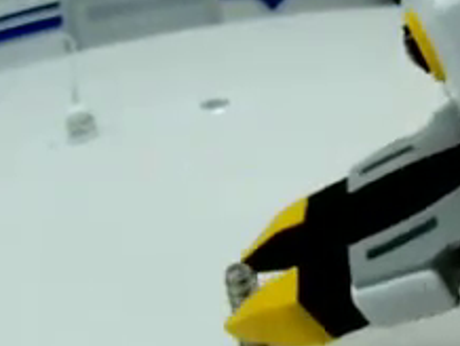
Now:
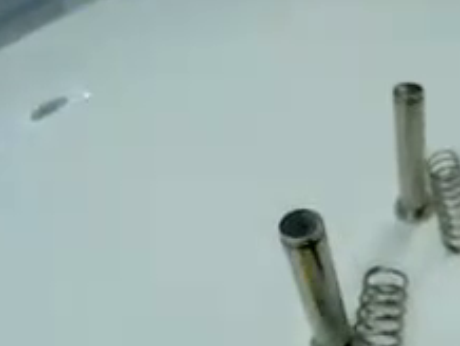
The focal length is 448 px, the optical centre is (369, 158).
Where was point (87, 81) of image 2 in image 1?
[248, 90]
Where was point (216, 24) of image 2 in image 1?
[354, 78]
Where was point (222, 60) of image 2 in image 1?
[356, 109]
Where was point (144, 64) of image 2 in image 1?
[295, 94]
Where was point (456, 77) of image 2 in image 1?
out of view
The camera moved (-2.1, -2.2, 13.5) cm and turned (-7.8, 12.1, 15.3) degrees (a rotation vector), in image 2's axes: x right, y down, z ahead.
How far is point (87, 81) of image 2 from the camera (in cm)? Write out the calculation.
Same point in image 1: (248, 90)
Lens distortion: too large to triangulate
Depth by eye ≈ 38.1 cm
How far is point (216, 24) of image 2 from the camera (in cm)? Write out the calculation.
Same point in image 1: (354, 78)
Lens distortion: too large to triangulate
Depth by eye ≈ 46.2 cm
